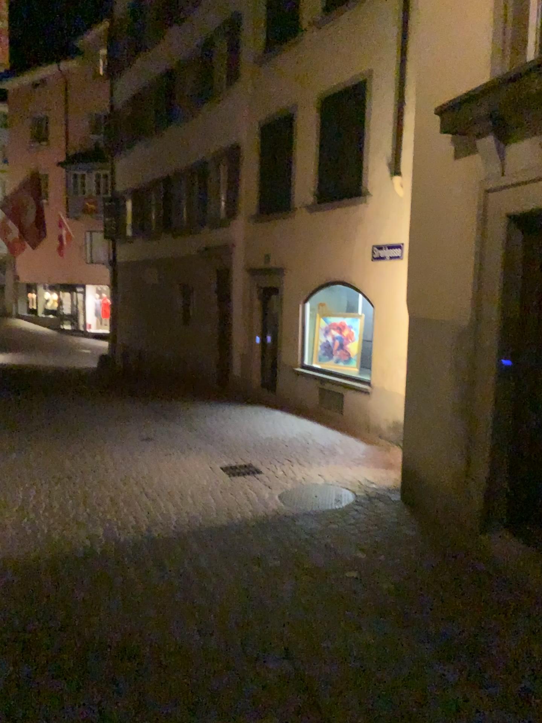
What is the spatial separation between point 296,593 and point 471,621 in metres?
1.00

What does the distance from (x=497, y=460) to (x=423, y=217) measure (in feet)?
6.49

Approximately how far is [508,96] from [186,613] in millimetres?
3625

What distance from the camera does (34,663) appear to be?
2.85 metres

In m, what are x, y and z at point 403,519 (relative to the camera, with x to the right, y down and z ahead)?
(1.09, 1.36, 4.94)

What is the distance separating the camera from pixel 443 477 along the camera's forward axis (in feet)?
15.8

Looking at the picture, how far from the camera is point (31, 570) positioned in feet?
12.7

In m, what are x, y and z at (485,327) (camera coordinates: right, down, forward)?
(1.58, -0.19, 4.43)

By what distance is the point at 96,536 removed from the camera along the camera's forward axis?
14.6 ft

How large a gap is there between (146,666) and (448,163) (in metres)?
3.99

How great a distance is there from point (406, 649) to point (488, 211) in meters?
2.94

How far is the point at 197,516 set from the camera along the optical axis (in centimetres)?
484

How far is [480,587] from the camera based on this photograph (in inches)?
146

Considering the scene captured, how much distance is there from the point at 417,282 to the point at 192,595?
2932 millimetres

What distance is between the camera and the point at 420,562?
13.4ft

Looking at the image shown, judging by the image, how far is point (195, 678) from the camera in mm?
2734

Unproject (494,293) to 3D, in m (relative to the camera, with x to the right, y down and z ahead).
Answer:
(1.61, -0.43, 4.32)

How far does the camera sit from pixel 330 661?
289cm
